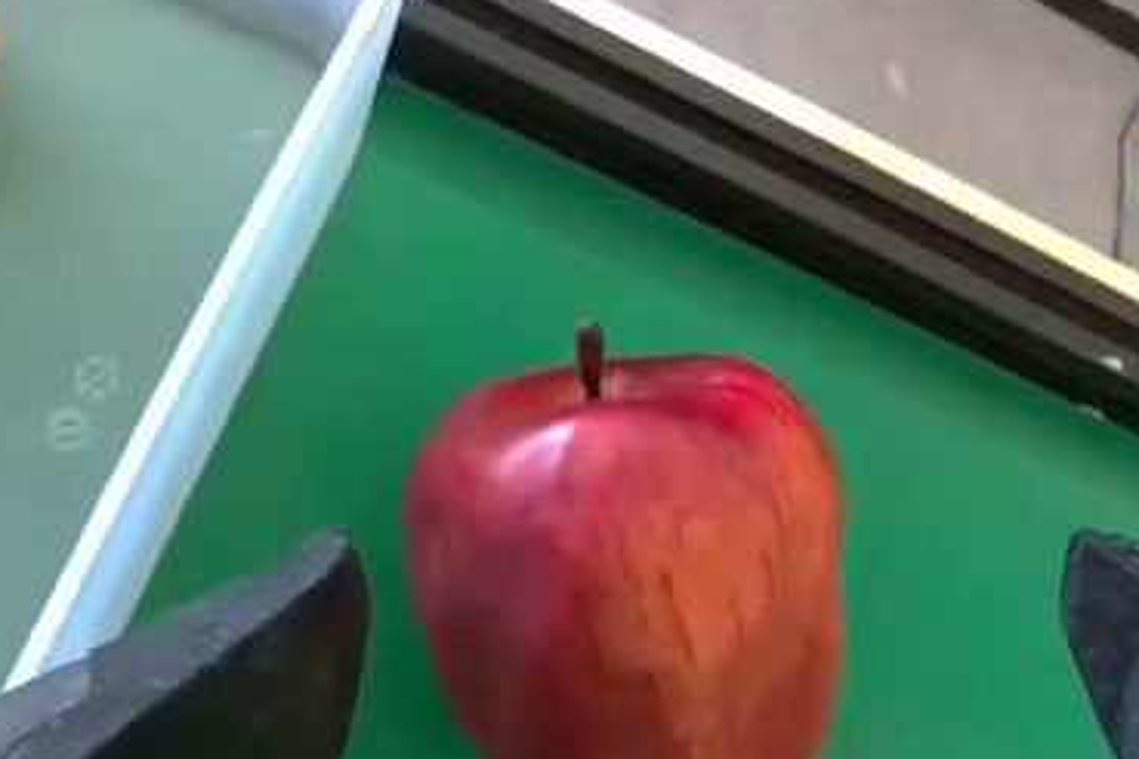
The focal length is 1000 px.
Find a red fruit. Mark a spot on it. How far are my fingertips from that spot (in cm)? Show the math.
Where the fingertips would meet: pixel (724, 573), depth ~ 11.0 cm
Red fruit: pixel (628, 492), depth ~ 12.8 cm
Forward = object depth - fingertip depth = 12.8 - 11.0 = 1.8 cm
Right of the fingertips ~ -1.1 cm
Down from the fingertips ~ -0.7 cm
Total distance = sqrt(forward**2 + right**2 + down**2) = sqrt(1.8**2 + (-1.1)**2 + (-0.7)**2) = 2.2 cm
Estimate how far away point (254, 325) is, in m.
0.18
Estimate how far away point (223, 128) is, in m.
0.19
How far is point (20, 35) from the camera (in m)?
0.18
